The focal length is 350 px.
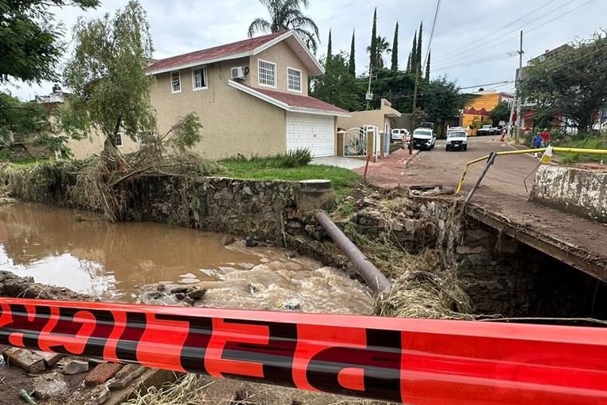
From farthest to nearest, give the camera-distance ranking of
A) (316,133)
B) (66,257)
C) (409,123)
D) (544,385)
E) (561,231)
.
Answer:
(409,123), (316,133), (66,257), (561,231), (544,385)

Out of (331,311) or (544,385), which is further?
(331,311)

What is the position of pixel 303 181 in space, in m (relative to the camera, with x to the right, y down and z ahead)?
(-0.04, -0.52, 8.90)

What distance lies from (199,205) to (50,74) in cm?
625

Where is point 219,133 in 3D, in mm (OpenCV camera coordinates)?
(-4363, -3561, 17796)

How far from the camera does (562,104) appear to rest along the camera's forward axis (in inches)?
914

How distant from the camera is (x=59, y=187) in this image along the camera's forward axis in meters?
14.9

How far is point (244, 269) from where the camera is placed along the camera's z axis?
7.63 m

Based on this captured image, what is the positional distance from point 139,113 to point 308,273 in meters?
9.31

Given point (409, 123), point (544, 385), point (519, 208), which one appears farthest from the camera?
point (409, 123)

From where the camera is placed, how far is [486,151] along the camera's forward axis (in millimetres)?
27499

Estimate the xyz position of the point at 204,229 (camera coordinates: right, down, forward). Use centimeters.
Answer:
(-320, 86, 1093)

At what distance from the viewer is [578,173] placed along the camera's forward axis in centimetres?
524

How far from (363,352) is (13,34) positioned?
215 inches

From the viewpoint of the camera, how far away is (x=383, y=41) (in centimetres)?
4576

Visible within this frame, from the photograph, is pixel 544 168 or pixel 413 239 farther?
pixel 413 239

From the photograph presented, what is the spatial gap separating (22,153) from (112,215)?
21.2 ft

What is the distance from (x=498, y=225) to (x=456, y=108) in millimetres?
45912

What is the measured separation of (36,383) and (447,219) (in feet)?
20.2

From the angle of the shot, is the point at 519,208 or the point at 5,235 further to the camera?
the point at 5,235

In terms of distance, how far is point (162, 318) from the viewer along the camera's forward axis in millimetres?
1698

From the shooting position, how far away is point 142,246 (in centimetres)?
962

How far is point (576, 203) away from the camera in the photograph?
17.3 feet
